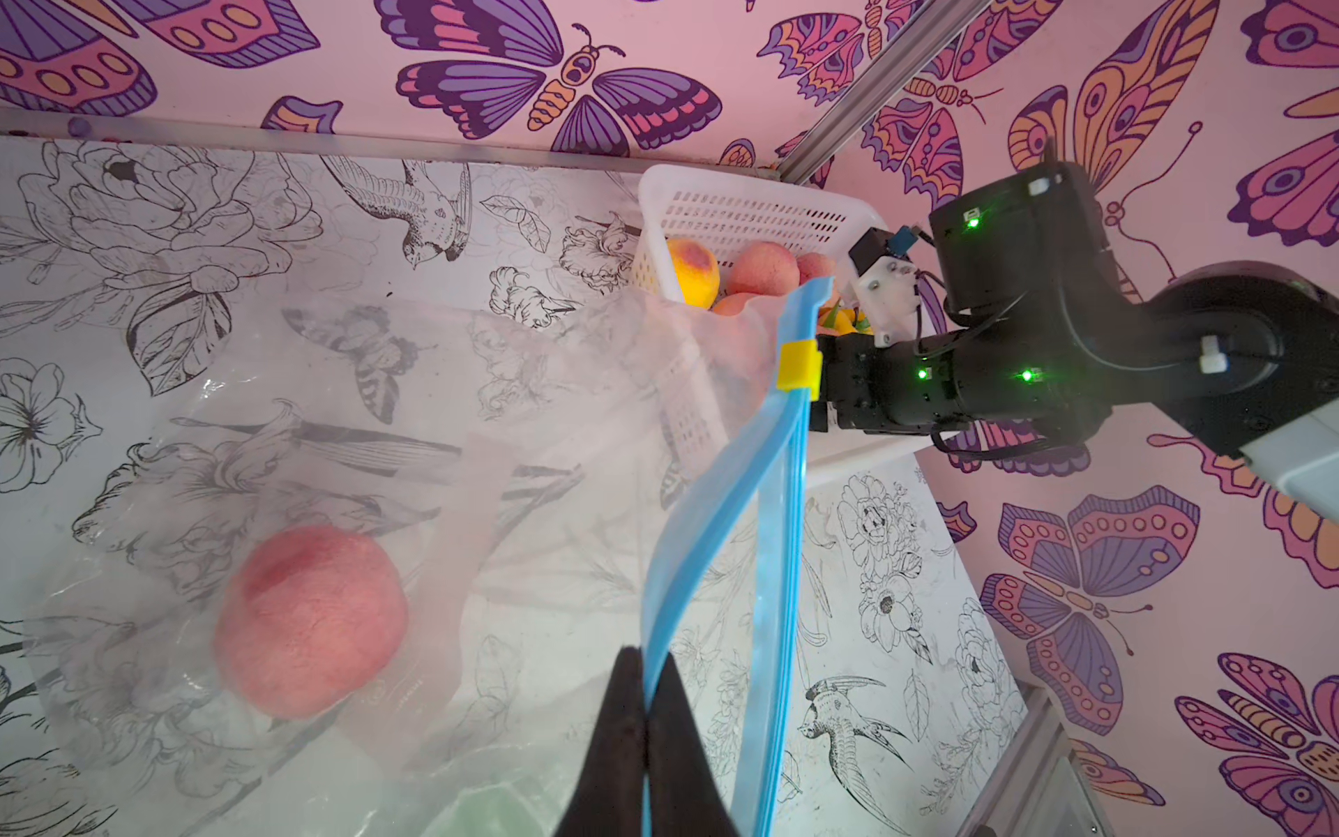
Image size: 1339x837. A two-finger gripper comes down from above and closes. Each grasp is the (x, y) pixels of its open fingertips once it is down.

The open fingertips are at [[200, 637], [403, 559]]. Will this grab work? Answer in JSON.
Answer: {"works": true}

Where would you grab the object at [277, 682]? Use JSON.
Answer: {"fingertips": [[207, 665], [408, 576]]}

